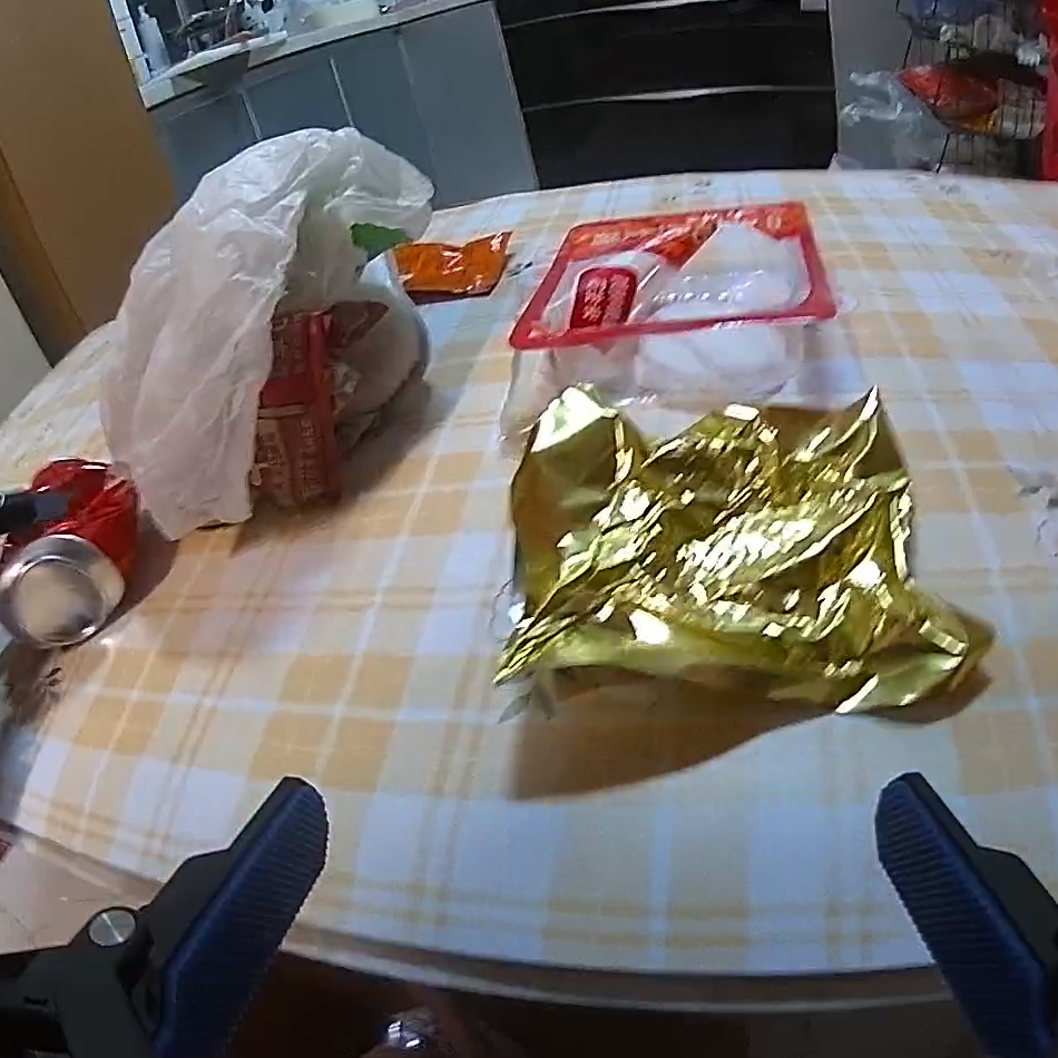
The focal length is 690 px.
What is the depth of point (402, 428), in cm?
30.5
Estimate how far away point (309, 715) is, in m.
0.206
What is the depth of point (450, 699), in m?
0.202
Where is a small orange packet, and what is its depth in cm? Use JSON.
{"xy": [432, 268], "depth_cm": 42.0}
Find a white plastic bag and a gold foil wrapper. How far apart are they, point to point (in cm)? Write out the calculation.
White plastic bag: pixel (283, 224), depth ≈ 21.5 cm
Gold foil wrapper: pixel (735, 550), depth ≈ 20.2 cm
Gap across the image ≈ 20.8 cm
Depth gap = 21.5 - 20.2 = 1.3 cm
Distance = √(gap across the image² + depth gap²) = √(20.8² + 1.3²) = 20.8 cm
